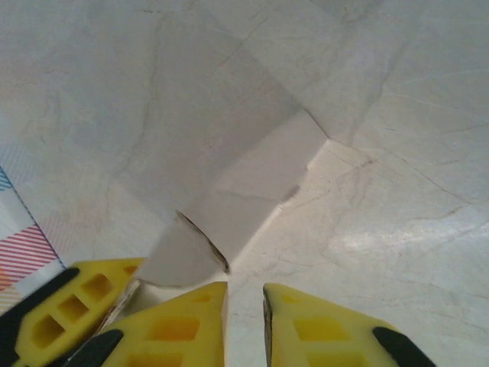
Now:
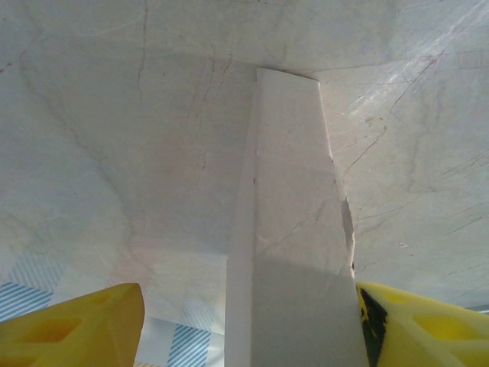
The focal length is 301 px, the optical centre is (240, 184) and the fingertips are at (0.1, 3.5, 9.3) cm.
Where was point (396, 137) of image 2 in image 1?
[332, 202]
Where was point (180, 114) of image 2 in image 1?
[223, 102]
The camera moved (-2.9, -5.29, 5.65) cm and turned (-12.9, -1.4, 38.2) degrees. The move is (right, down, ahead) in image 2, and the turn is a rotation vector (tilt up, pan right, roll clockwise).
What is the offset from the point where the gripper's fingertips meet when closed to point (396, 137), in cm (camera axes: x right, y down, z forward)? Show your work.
In image 1: (332, 202)
Lens distortion: small
Corrected for the turn = (332, 202) rotated by (12.9, 1.4, -38.2) degrees = (311, 72)
Disparity in x = 311 - 396 = -85 px
Pixels from centre = 311 - 240 = 71 px
Depth = (focal length × move right - pixels from centre × move ahead) / disparity = (301 × (-2.9) - 71 × 5.65) / (-85) = (-872.9 - 401.15) / (-85) = -1274.05 / (-85) = 15.0 cm
Right of the camera = (x - centre x) × depth / focal length = (396 - 240) × 15.0 / 301 = 7.8 cm
Down from the camera = (y - centre y) × depth / focal length = (137 - 184) × 15.0 / 301 = -2.3 cm
From the fingertips = (right, down, depth) - fingertips = (7.8, -2.3, 15.0) - (0.1, 3.5, 9.3) = (7.7, -5.8, 5.7) cm
Between the fingers? no
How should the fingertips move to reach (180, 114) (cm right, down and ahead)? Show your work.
In image 1: (223, 102)
Lens distortion: small
Corrected for the turn = (223, 102) rotated by (12.9, 1.4, -38.2) degrees = (155, 58)
Disparity in y = 58 - 114 = -56 px
Pixels from centre = 58 - 184 = -126 px
Depth = (focal length × move down - pixels from centre × move ahead) / disparity = (301 × (-5.29) - (-126) × 5.65) / (-56) = (-1592.29 - (-711.9)) / (-56) = -880.39 / (-56) = 15.7 cm
Right of the camera = (x - centre x) × depth / focal length = (180 - 240) × 15.7 / 301 = -3.1 cm
Down from the camera = (y - centre y) × depth / focal length = (114 - 184) × 15.7 / 301 = -3.7 cm
From the fingertips = (right, down, depth) - fingertips = (-3.1, -3.7, 15.7) - (0.1, 3.5, 9.3) = (-3.2, -7.2, 6.4) cm
Between the fingers? no
